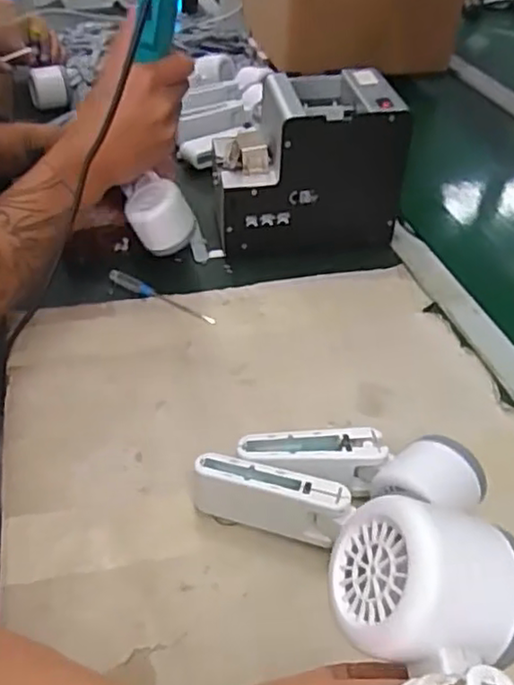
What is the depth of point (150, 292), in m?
0.66
